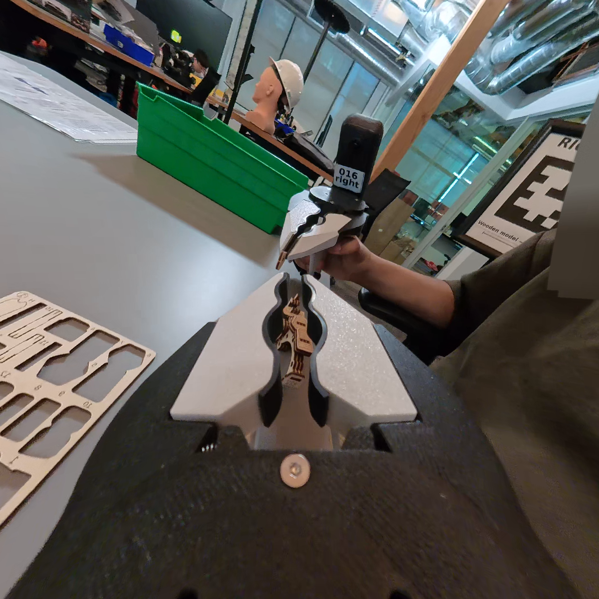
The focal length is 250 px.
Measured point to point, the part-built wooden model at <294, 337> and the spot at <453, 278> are 312.7 cm apart.
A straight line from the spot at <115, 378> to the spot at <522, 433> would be 29.6 cm long.
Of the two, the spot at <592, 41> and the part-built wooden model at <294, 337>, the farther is the spot at <592, 41>.
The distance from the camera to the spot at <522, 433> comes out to 19.9 cm.
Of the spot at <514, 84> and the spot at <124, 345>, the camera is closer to the spot at <124, 345>.
